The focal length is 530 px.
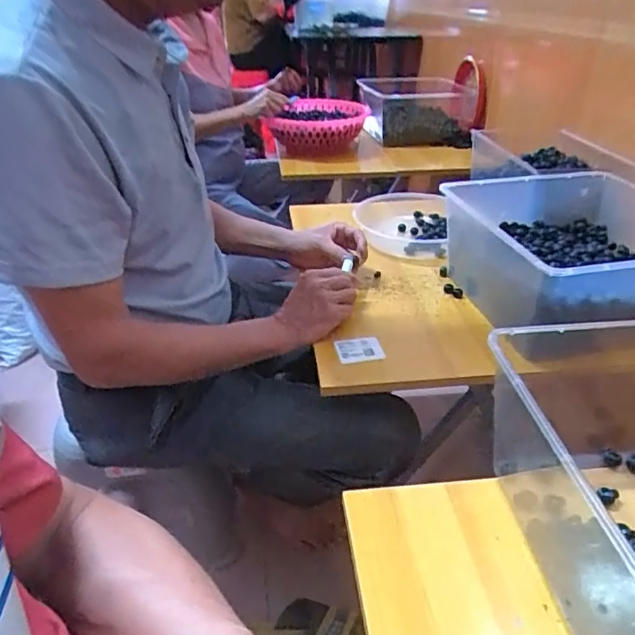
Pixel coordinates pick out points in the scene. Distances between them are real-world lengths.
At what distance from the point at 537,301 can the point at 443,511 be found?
289 mm

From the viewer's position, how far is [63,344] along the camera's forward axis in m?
0.553

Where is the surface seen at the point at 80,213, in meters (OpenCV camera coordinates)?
(-0.232, -0.102, 0.514)

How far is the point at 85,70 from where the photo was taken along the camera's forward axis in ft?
1.705

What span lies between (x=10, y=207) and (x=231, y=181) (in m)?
1.078

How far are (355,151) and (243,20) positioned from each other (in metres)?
1.196

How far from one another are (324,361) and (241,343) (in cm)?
10.9

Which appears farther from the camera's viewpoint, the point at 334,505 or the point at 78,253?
the point at 334,505

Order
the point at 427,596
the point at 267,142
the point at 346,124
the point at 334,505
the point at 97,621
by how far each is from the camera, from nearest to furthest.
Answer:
the point at 97,621 < the point at 427,596 < the point at 334,505 < the point at 346,124 < the point at 267,142

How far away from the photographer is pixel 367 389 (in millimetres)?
645

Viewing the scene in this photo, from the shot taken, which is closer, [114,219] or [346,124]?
[114,219]

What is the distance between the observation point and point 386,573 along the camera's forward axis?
0.427 m

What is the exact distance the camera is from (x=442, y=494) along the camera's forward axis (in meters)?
0.492

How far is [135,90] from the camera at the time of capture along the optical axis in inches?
22.23

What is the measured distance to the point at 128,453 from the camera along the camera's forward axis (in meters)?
0.721

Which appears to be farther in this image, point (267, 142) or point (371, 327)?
point (267, 142)

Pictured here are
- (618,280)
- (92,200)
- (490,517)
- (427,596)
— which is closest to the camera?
(427,596)

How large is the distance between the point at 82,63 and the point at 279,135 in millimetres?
898

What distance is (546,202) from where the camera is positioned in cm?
87.1

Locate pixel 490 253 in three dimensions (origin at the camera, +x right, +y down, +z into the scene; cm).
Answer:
(23.0, -8.5, 69.8)

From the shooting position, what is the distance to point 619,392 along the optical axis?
57.5 centimetres

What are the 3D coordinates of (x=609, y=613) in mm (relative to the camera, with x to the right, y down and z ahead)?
(216, 220, 390)

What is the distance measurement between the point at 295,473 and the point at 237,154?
100.9 cm
